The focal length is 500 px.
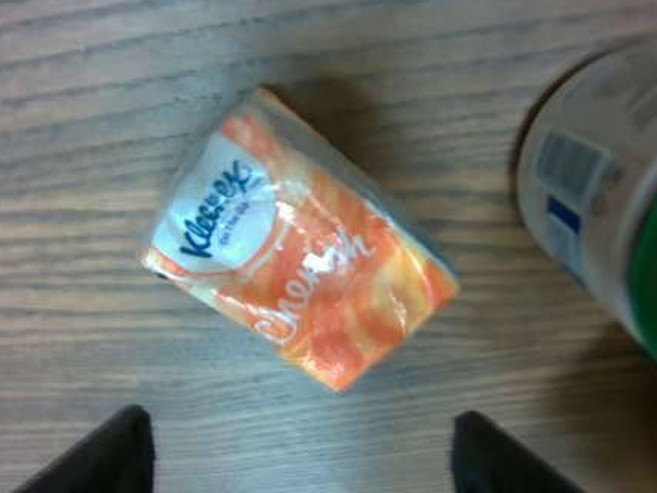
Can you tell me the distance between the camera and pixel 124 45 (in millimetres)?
132

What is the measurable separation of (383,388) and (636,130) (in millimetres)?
119

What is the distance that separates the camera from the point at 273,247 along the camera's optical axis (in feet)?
0.400

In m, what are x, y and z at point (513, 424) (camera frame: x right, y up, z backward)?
(0.072, -0.070, -0.194)

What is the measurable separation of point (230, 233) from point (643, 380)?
166 millimetres

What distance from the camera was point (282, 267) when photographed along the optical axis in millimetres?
124

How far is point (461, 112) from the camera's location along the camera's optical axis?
144 mm

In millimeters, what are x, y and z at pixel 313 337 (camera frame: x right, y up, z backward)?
(-4, -24, -130)

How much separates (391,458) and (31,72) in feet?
0.599

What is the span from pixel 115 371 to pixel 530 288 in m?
0.148

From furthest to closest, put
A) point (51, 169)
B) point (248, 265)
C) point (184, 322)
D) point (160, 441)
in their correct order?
point (160, 441)
point (184, 322)
point (51, 169)
point (248, 265)

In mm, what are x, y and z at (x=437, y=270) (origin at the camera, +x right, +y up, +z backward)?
(28, -6, -128)

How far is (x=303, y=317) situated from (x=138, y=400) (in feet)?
0.301

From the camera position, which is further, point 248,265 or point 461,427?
point 248,265

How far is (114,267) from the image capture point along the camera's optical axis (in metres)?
0.159

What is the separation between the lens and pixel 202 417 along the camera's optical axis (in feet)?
0.610

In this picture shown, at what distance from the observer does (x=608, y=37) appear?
137 millimetres

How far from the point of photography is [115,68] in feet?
0.440

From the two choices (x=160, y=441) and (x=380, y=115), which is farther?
(x=160, y=441)

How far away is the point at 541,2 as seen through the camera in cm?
13.3

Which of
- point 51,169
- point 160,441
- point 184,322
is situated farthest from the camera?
point 160,441

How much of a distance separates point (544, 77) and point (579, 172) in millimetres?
39

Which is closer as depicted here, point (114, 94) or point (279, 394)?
point (114, 94)
